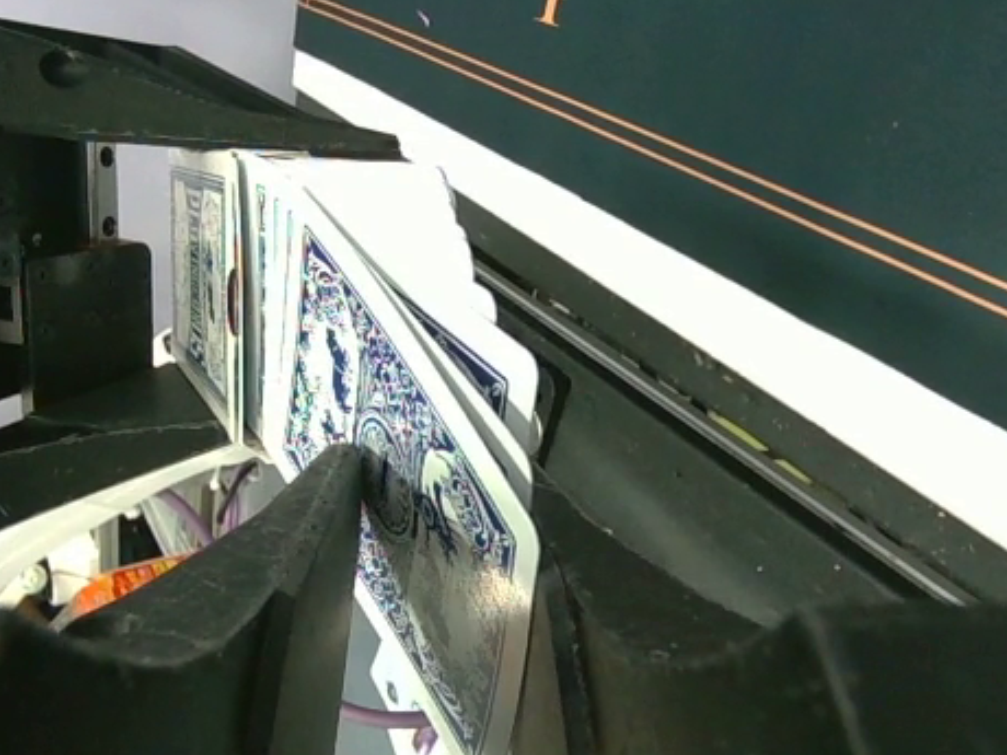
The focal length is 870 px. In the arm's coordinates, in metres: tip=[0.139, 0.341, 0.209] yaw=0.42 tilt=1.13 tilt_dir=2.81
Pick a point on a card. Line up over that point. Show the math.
Card: pixel (445, 567)
Where the gripper would land: (1002, 343)
Offset right in the image ≈ 0.020 m, ignoring height (the point only appears left of the landing spot because of the viewpoint)
Offset up in the image ≈ -0.008 m
Image right, in the arm's axes = (cos(yaw), sin(yaw)) = (cos(0.42), sin(0.42)) = (0.913, 0.408)
Image up, in the arm's axes = (-sin(yaw), cos(yaw)) = (-0.408, 0.913)
Move = offset right × image right + offset up × image up = 0.020 × (0.913, 0.408) + (-0.008) × (-0.408, 0.913) = (0.022, 0.001) m
Goal = tip + move = (0.139, 0.341) + (0.022, 0.001) = (0.161, 0.342) m
Distance to move = √(0.022² + 0.001²) = 0.022 m
Already lined up (within 0.02 m)? 0.022 ≥ 0.02, so no
